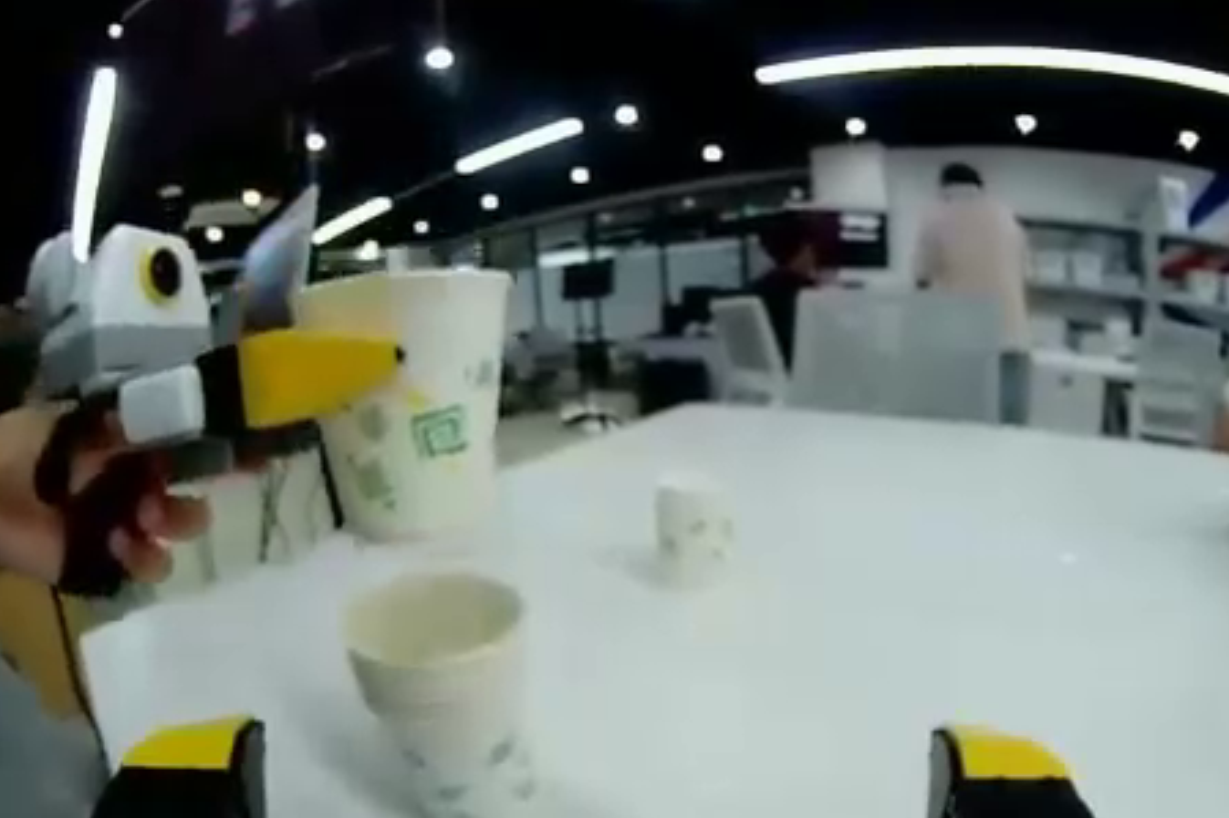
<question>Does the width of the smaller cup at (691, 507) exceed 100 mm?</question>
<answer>No</answer>
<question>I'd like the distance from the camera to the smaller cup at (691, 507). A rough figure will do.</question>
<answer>42 cm</answer>
